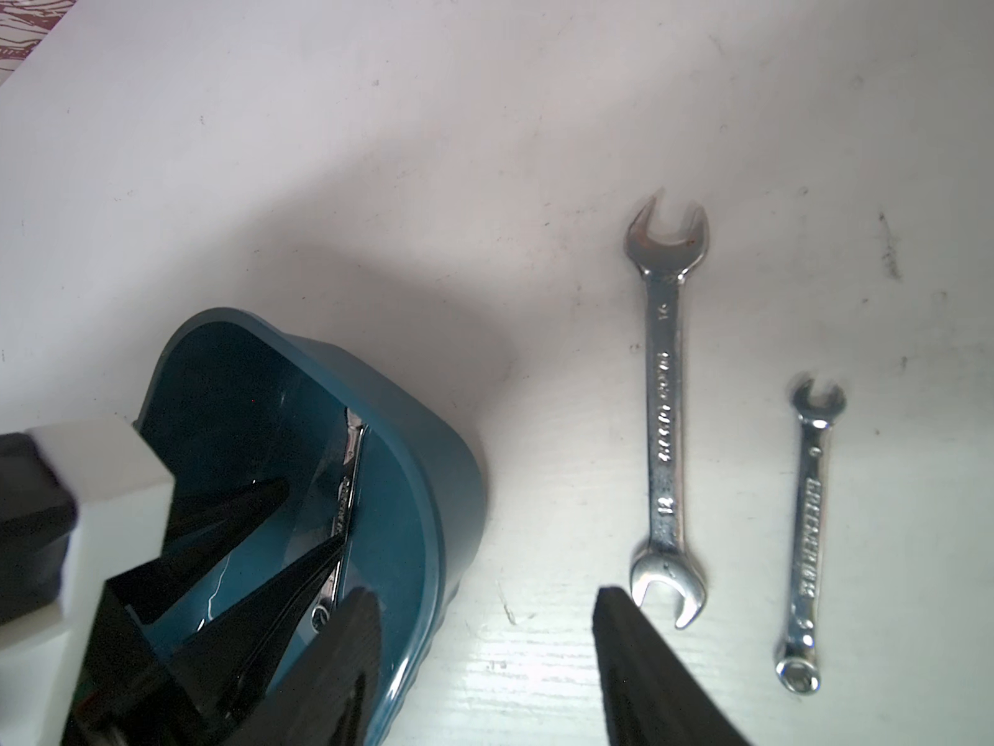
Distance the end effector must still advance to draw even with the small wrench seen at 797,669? about 2.4 centimeters
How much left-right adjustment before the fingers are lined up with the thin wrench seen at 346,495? 7.1 centimeters to the left
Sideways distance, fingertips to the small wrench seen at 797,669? 10.7 centimeters to the right
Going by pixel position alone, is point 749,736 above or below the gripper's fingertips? below
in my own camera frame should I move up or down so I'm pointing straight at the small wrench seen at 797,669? down
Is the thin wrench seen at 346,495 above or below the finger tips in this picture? above
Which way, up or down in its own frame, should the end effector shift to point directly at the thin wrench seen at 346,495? down
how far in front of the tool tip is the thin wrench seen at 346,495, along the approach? about 10.1 centimeters
